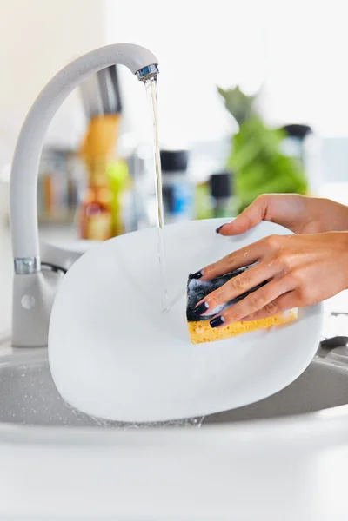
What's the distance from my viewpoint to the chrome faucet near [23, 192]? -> Around 107.3 centimeters.
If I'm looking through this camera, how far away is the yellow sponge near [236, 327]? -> Looks like 100.8 centimeters.
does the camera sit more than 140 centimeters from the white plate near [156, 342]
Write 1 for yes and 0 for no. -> 0
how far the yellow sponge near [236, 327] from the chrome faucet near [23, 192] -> 24.8 centimeters
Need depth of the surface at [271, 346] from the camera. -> Roughly 99.9 centimeters from the viewpoint.
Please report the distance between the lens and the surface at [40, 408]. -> Looks like 107.6 centimeters.
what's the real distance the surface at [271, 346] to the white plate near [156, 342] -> approx 10.8 centimeters
